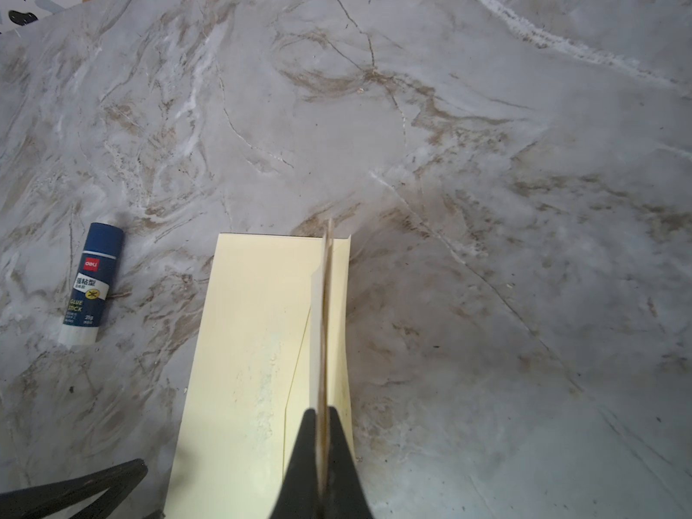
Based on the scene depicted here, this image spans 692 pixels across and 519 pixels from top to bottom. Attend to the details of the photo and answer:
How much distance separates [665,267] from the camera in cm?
16.4

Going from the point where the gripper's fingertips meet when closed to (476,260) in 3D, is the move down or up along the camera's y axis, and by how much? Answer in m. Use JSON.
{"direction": "up", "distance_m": 0.049}

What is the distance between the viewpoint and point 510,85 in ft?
0.67

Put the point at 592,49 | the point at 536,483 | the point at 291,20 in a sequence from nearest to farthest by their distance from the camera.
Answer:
the point at 536,483, the point at 592,49, the point at 291,20

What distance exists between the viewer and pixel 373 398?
0.18 m

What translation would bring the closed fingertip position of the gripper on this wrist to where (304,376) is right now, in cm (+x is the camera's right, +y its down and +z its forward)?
(-1.9, 2.3, 9.8)

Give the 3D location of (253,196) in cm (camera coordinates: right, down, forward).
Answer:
(-7.7, -4.9, 23.4)

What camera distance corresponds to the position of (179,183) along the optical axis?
10.11 inches

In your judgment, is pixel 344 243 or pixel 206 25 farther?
pixel 206 25

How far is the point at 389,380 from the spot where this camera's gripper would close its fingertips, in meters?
0.10

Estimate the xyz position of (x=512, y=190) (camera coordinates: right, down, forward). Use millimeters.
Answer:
(101, -40, 189)

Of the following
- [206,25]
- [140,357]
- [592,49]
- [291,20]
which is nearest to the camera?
[592,49]

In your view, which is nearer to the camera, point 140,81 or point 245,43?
point 245,43

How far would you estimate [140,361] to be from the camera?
225 mm

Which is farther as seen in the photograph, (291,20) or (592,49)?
(291,20)

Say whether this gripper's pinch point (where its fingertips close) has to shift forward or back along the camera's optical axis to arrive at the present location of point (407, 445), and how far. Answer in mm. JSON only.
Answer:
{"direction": "forward", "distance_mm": 77}

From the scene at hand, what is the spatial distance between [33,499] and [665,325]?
1.122ft

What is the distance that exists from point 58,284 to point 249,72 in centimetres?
27.3

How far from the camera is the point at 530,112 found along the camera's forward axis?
197mm

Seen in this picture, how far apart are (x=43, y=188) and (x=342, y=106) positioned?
1.174 feet

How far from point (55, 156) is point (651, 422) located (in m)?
0.55

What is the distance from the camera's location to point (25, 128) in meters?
0.34

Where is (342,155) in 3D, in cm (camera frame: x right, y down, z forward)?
(-0.4, -7.5, 22.2)

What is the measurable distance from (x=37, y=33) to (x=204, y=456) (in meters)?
0.60

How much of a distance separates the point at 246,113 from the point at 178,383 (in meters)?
0.22

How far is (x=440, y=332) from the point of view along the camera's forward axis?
180 millimetres

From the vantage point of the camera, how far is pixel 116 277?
25.0 cm
